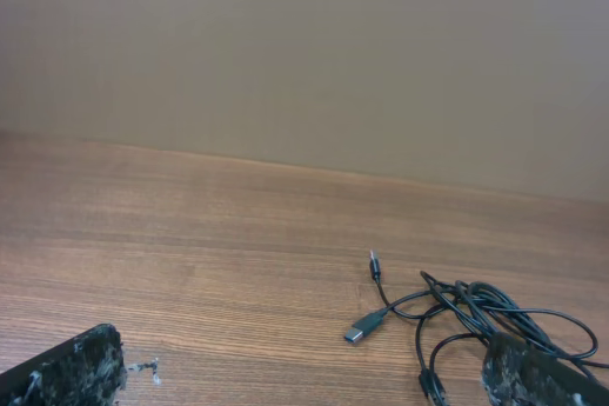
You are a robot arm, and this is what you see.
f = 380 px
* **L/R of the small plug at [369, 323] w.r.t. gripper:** right
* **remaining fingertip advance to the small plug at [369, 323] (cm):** 18.6
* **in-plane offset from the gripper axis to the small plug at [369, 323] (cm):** 5.3 to the right and 16.0 down
